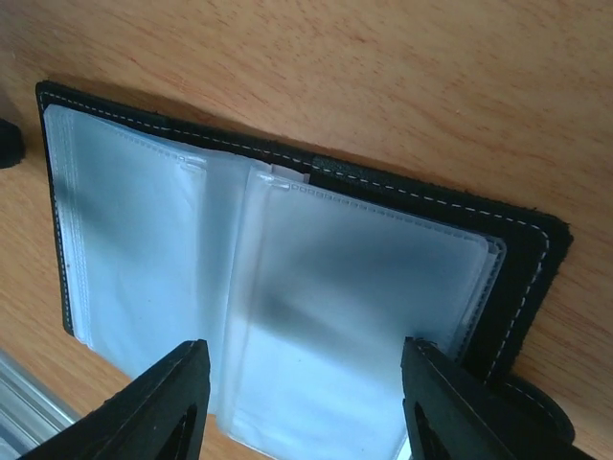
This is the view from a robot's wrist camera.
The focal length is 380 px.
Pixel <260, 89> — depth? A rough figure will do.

Around 4 inches.

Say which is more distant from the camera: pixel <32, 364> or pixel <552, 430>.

Pixel <32, 364>.

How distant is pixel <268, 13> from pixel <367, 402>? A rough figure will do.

Around 4 inches.

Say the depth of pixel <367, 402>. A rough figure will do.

Around 4 inches.

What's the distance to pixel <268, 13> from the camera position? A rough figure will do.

Around 3 inches.

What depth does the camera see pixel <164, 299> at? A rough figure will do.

Around 5 inches.

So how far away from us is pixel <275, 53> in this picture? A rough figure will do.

Around 4 inches.

